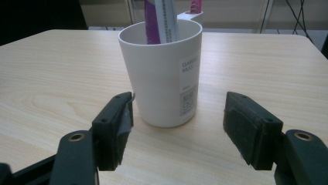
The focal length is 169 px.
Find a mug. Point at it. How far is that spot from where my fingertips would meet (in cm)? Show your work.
Where the fingertips would meet: pixel (177, 102), depth ~ 11.2 cm
Mug: pixel (164, 72), depth ~ 13.9 cm
Forward = object depth - fingertip depth = 13.9 - 11.2 = 2.7 cm
Right of the fingertips ~ -0.8 cm
Down from the fingertips ~ -2.3 cm
Distance = sqrt(forward**2 + right**2 + down**2) = sqrt(2.7**2 + (-0.8)**2 + (-2.3)**2) = 3.6 cm
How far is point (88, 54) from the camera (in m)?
0.39
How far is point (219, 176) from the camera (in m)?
0.14
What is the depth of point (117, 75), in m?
0.30
